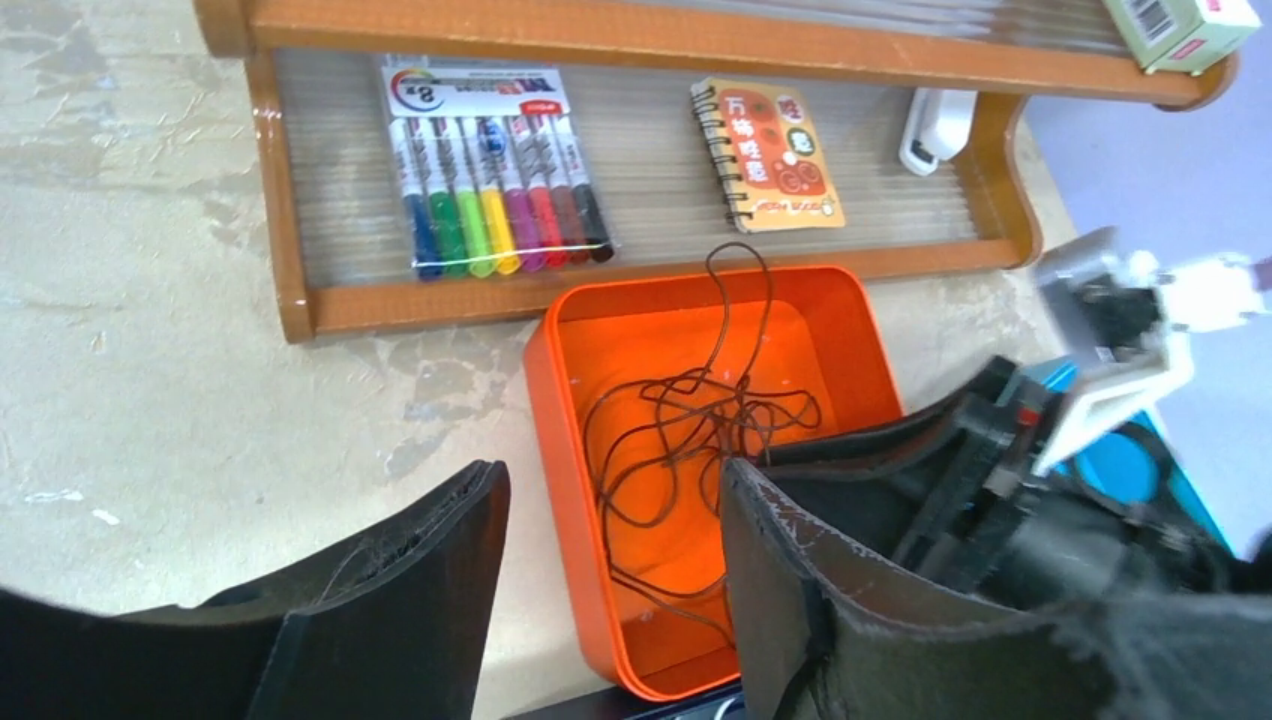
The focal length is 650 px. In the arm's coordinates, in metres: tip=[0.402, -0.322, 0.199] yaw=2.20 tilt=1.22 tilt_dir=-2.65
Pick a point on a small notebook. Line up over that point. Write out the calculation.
Small notebook: at (753, 116)
Spot straight below the gripper: (490, 543)
Error right in the picture ≈ 0.135 m
Error up in the picture ≈ 0.263 m
Picture right, in the arm's axes = (cos(yaw), sin(yaw)) = (cos(2.20), sin(2.20)) = (-0.589, 0.808)
Picture up, in the arm's axes = (-sin(yaw), cos(yaw)) = (-0.808, -0.589)
Move = error right · picture right + error up · picture up = 0.135 · (-0.589, 0.808) + 0.263 · (-0.808, -0.589) = (-0.292, -0.046) m
Target = tip + move = (0.402, -0.322) + (-0.292, -0.046) = (0.110, -0.368) m
Distance to move = √((-0.292)² + (-0.046)²) = 0.296 m
Lined up before moving (within 0.02 m)? 0.296 ≥ 0.02, so no
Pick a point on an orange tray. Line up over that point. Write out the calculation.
Orange tray: at (624, 330)
Spot straight below the gripper: (490, 543)
Error right in the picture ≈ 0.063 m
Error up in the picture ≈ 0.117 m
Picture right, in the arm's axes = (cos(yaw), sin(yaw)) = (cos(2.20), sin(2.20)) = (-0.589, 0.808)
Picture up, in the arm's axes = (-sin(yaw), cos(yaw)) = (-0.808, -0.589)
Move = error right · picture right + error up · picture up = 0.063 · (-0.589, 0.808) + 0.117 · (-0.808, -0.589) = (-0.132, -0.018) m
Target = tip + move = (0.402, -0.322) + (-0.132, -0.018) = (0.270, -0.340) m
Distance to move = √((-0.132)² + (-0.018)²) = 0.133 m
Lined up before moving (within 0.02 m)? 0.133 ≥ 0.02, so no
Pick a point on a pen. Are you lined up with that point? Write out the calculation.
Pen: at (426, 263)
Spot straight below the gripper: (490, 543)
Error right in the picture ≈ -0.046 m
Error up in the picture ≈ 0.119 m
Picture right, in the arm's axes = (cos(yaw), sin(yaw)) = (cos(2.20), sin(2.20)) = (-0.589, 0.808)
Picture up, in the arm's axes = (-sin(yaw), cos(yaw)) = (-0.808, -0.589)
Move = error right · picture right + error up · picture up = -0.046 · (-0.589, 0.808) + 0.119 · (-0.808, -0.589) = (-0.069, -0.107) m
Target = tip + move = (0.402, -0.322) + (-0.069, -0.107) = (0.333, -0.429) m
Distance to move = √((-0.069)² + (-0.107)²) = 0.127 m
Lined up (within 0.02 m)? 0.127 ≥ 0.02, so no
